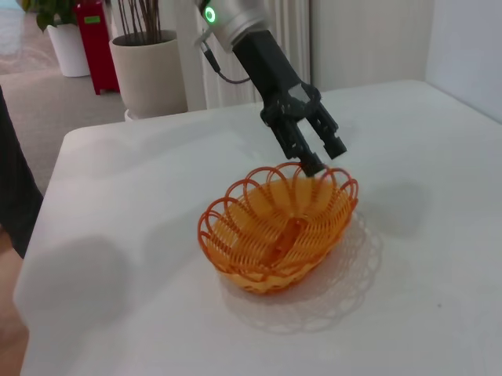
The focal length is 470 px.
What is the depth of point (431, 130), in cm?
63.9
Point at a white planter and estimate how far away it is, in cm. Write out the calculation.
Position in the image: (65, 35)
Endpoints: (61, 25), (78, 76)
Size in pixels = √((78 - 61)² + (76 - 25)²) = 54 px
Physical size ≈ 36.5 cm
Distance = focal length × physical size / size in pixels = 470 × 36.5 / 54 = 317.7 cm
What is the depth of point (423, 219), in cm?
46.3
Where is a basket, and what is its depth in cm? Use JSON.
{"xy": [265, 234], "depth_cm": 45.3}
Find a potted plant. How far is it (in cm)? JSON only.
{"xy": [56, 17], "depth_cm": 324.6}
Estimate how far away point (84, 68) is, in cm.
348.7
